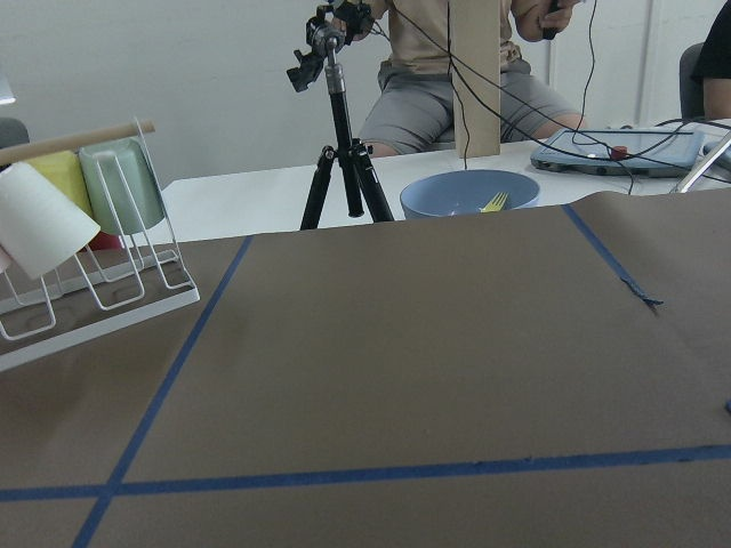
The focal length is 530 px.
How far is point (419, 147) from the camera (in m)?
1.442
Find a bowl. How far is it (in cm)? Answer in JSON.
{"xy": [455, 193], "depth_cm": 82.6}
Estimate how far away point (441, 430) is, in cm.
35.0
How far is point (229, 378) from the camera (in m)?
0.427
